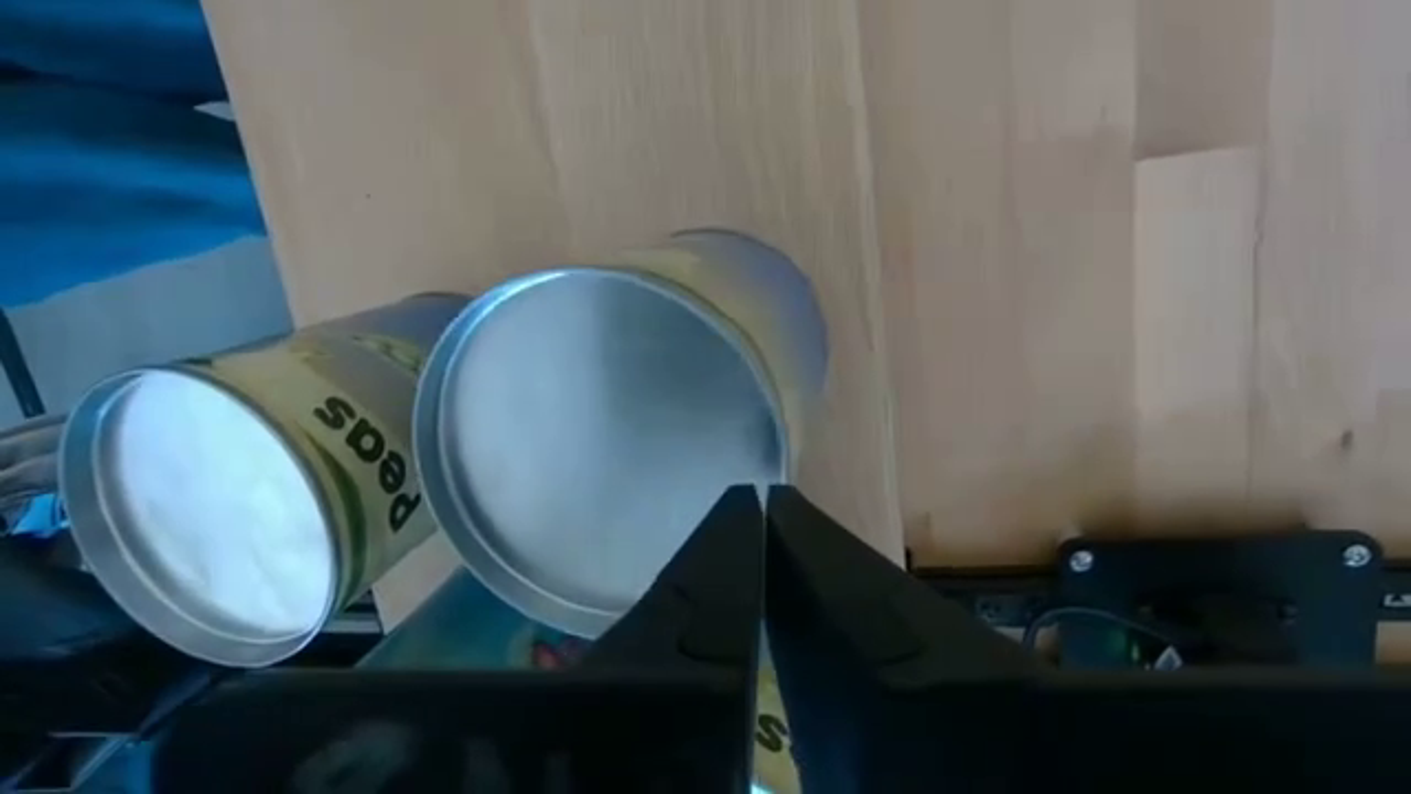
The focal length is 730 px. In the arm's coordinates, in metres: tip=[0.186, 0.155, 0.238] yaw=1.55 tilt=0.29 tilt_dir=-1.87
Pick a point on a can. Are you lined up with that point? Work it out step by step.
Can: pixel (243, 492)
Spot straight below the gripper: (842, 364)
Error right in the image ≈ -0.109 m
Error up in the image ≈ -0.012 m
Image right, in the arm's axes = (cos(yaw), sin(yaw)) = (cos(1.55), sin(1.55)) = (0.021, 1.000)
Image up, in the arm's axes = (-sin(yaw), cos(yaw)) = (-1.000, 0.021)
Move = error right × image right + error up × image up = -0.109 × (0.021, 1.000) + (-0.012) × (-1.000, 0.021) = (0.010, -0.109) m
Target = tip + move = (0.186, 0.155) + (0.010, -0.109) = (0.196, 0.046) m
Length of the move = √(0.010² + (-0.109)²) = 0.109 m
Lined up (within 0.02 m)? 0.109 ≥ 0.02, so no
